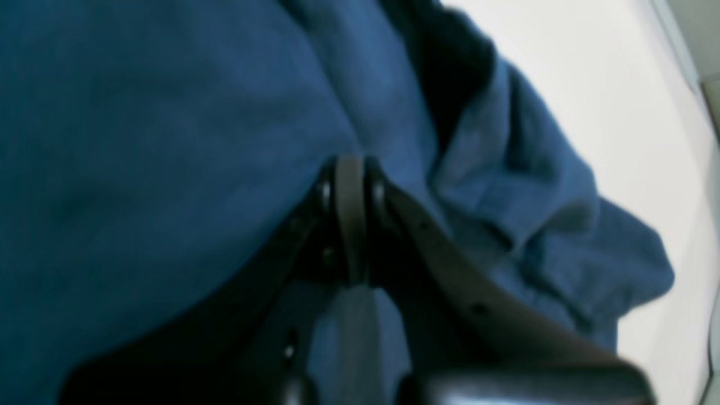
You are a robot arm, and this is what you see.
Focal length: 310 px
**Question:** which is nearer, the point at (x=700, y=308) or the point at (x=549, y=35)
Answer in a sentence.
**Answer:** Looking at the point at (x=700, y=308) and the point at (x=549, y=35), what sits nearer the lens is the point at (x=549, y=35).

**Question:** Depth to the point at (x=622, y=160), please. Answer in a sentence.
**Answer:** In this image, the depth of the point at (x=622, y=160) is roughly 0.222 metres.

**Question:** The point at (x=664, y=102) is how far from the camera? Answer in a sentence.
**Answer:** Relative to the camera, the point at (x=664, y=102) sits at a depth of 0.274 metres.

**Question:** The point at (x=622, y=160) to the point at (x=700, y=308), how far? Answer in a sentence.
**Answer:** The segment joining the point at (x=622, y=160) and the point at (x=700, y=308) has a length of 0.180 metres.

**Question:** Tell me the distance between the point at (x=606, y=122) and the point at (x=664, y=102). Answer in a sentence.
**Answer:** The real-world distance between the point at (x=606, y=122) and the point at (x=664, y=102) is approximately 0.120 metres.

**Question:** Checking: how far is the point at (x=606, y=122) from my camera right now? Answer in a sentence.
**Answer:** The camera's distance to the point at (x=606, y=122) comes out to 0.216 metres.

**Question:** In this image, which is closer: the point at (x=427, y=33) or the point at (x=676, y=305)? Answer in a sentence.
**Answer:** Of the point at (x=427, y=33) and the point at (x=676, y=305), the camera is closer to the point at (x=427, y=33).

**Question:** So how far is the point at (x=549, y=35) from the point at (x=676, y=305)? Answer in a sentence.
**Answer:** The point at (x=549, y=35) and the point at (x=676, y=305) sit about 0.240 metres from each other.

